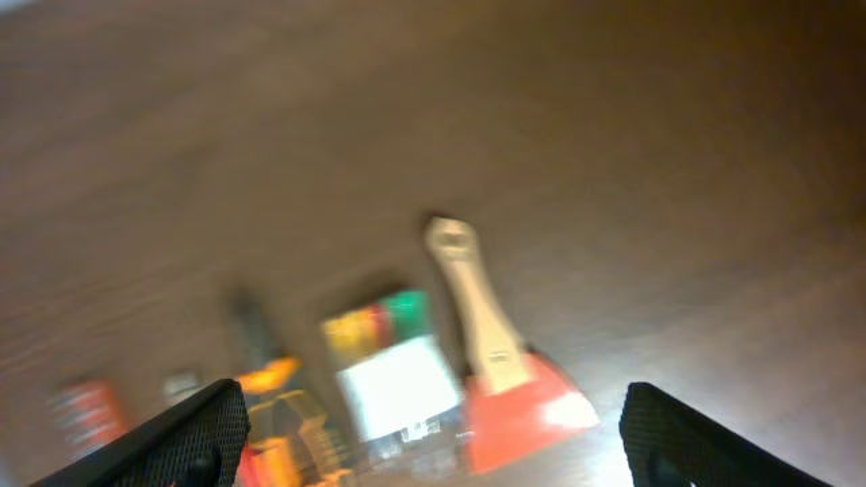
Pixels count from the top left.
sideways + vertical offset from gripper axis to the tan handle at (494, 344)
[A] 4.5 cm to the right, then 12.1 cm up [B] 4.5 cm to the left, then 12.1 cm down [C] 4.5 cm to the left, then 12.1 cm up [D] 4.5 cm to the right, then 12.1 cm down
[D] 4.5 cm to the right, then 12.1 cm down
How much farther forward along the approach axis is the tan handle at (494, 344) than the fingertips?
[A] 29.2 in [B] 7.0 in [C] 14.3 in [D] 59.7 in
[B] 7.0 in
